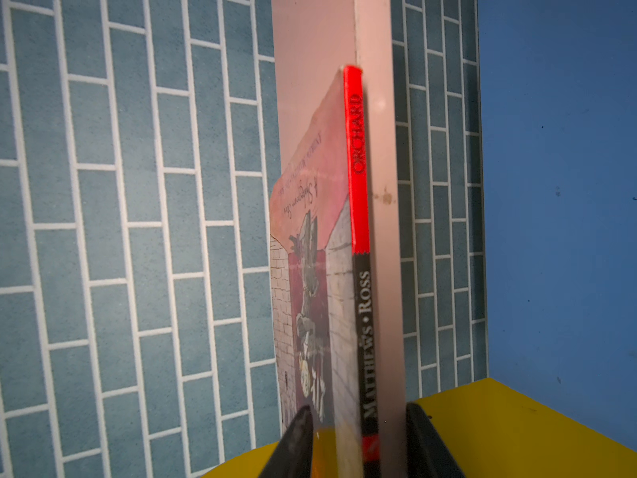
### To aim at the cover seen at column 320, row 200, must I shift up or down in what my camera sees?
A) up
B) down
A) up

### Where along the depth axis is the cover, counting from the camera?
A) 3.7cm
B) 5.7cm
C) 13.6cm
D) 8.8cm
D) 8.8cm

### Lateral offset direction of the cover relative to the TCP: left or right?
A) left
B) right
A) left

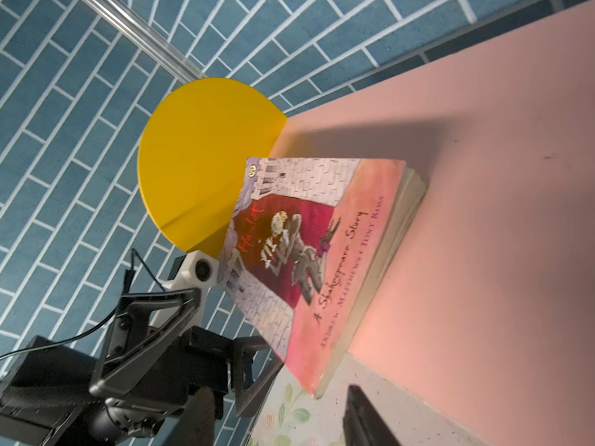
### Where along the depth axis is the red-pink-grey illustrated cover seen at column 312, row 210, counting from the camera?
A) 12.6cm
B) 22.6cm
B) 22.6cm

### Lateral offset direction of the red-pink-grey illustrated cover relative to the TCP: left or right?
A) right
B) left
A) right

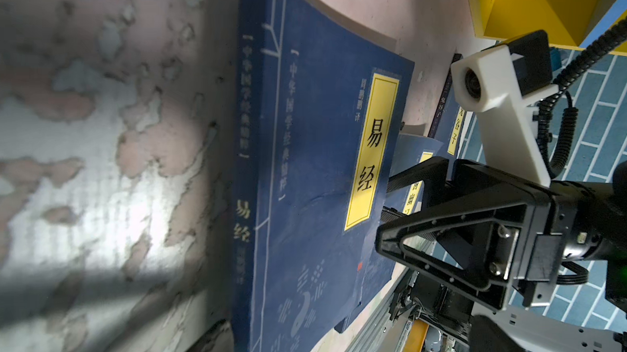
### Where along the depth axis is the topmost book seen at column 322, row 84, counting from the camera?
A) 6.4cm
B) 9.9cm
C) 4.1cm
B) 9.9cm

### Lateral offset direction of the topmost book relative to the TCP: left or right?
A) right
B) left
B) left

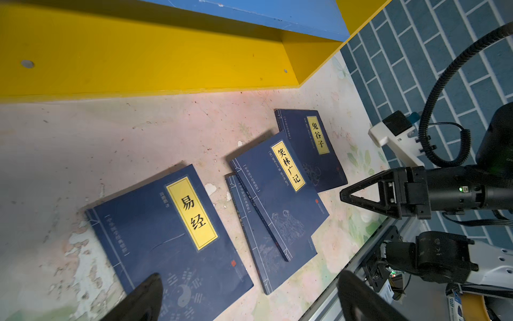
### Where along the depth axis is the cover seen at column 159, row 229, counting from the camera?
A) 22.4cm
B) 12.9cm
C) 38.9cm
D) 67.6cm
A) 22.4cm

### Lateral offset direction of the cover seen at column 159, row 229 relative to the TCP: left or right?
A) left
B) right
A) left

